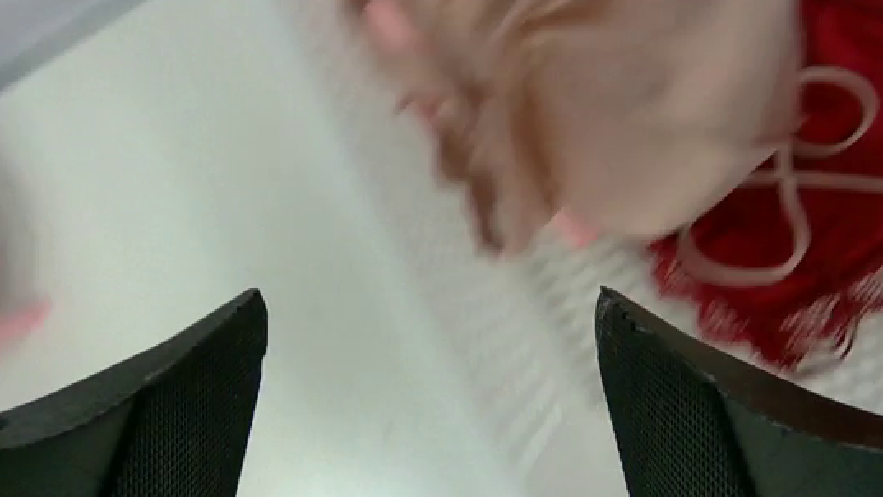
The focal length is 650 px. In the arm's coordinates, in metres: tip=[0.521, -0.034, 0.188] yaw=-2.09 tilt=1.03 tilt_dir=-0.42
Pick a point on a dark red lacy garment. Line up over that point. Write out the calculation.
Dark red lacy garment: at (850, 198)
Where the gripper would land: (487, 311)
Gap right in the image ≈ 0.149 m
Gap up in the image ≈ 0.043 m
Image right, in the arm's axes = (cos(yaw), sin(yaw)) = (cos(-2.09), sin(-2.09)) = (-0.496, -0.868)
Image up, in the arm's axes = (-sin(yaw), cos(yaw)) = (0.868, -0.496)
Move = gap right × image right + gap up × image up = 0.149 × (-0.496, -0.868) + 0.043 × (0.868, -0.496) = (-0.037, -0.151) m
Goal = tip + move = (0.521, -0.034) + (-0.037, -0.151) = (0.484, -0.185) m
Length of the move = √((-0.037)² + (-0.151)²) = 0.155 m
Already lined up (within 0.02 m)? 0.155 ≥ 0.02, so no
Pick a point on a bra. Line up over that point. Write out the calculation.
Bra: at (620, 33)
Where the gripper would land: (487, 311)
Gap right in the image ≈ 0.057 m
Gap up in the image ≈ 0.097 m
Image right, in the arm's axes = (cos(yaw), sin(yaw)) = (cos(-2.09), sin(-2.09)) = (-0.496, -0.868)
Image up, in the arm's axes = (-sin(yaw), cos(yaw)) = (0.868, -0.496)
Move = gap right × image right + gap up × image up = 0.057 × (-0.496, -0.868) + 0.097 × (0.868, -0.496) = (0.056, -0.098) m
Goal = tip + move = (0.521, -0.034) + (0.056, -0.098) = (0.577, -0.132) m
Length of the move = √(0.056² + (-0.098)²) = 0.113 m
Already lined up (within 0.02 m)? 0.113 ≥ 0.02, so no
